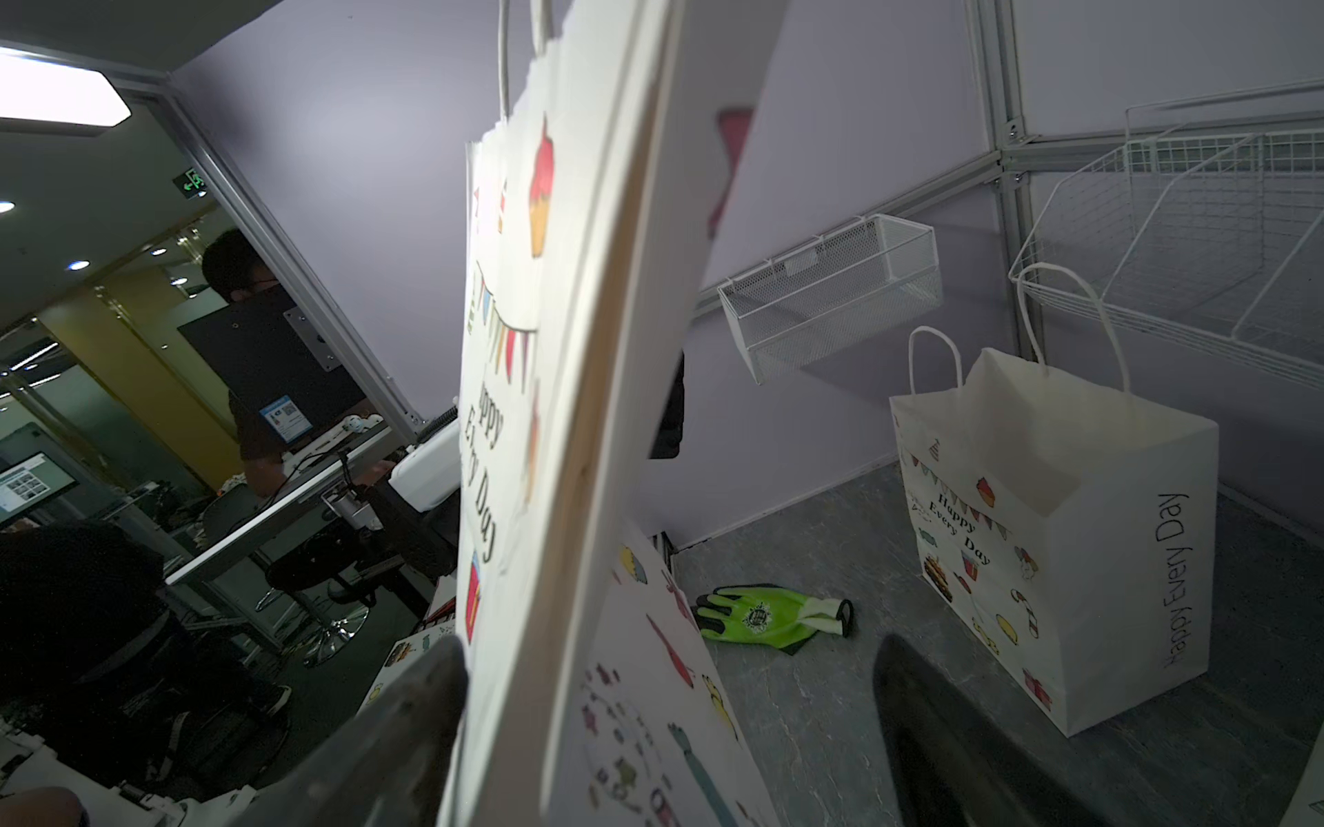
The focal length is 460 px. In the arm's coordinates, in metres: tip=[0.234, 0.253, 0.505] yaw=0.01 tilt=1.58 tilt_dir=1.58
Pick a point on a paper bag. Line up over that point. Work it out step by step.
Paper bag: pixel (572, 429)
Where the gripper would land: (668, 666)
Gap right in the image ≈ 0.011 m (as if seen from straight overhead; perspective puts the point's pixel left of the landing spot)
Gap up in the image ≈ -0.006 m (as if seen from straight overhead; perspective puts the point's pixel above the landing spot)
Image right, in the arm's axes = (cos(yaw), sin(yaw)) = (cos(0.01), sin(0.01)) = (1.000, 0.010)
Image up, in the arm's axes = (-sin(yaw), cos(yaw)) = (-0.010, 1.000)
Move = gap right * image right + gap up * image up = 0.011 * (1.000, 0.010) + (-0.006) * (-0.010, 1.000) = (0.011, -0.006) m
New position = tip + move = (0.234, 0.253) + (0.011, -0.006) = (0.245, 0.247) m
Length of the move = sqrt(0.011^2 + (-0.006)^2) = 0.013 m
Lined up before the move (within 0.02 m)? 0.013 < 0.02, so yes
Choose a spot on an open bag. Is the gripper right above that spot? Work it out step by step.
Open bag: pixel (1052, 545)
Where the gripper would land: (668, 666)
Gap right in the image ≈ 0.196 m
Gap up in the image ≈ 0.203 m
Image right, in the arm's axes = (cos(yaw), sin(yaw)) = (cos(0.01), sin(0.01)) = (1.000, 0.010)
Image up, in the arm's axes = (-sin(yaw), cos(yaw)) = (-0.010, 1.000)
Move = gap right * image right + gap up * image up = 0.196 * (1.000, 0.010) + 0.203 * (-0.010, 1.000) = (0.194, 0.205) m
New position = tip + move = (0.234, 0.253) + (0.194, 0.205) = (0.428, 0.458) m
Length of the move = sqrt(0.194^2 + 0.205^2) = 0.282 m
Lined up (within 0.02 m)? 0.282 >= 0.02, so no
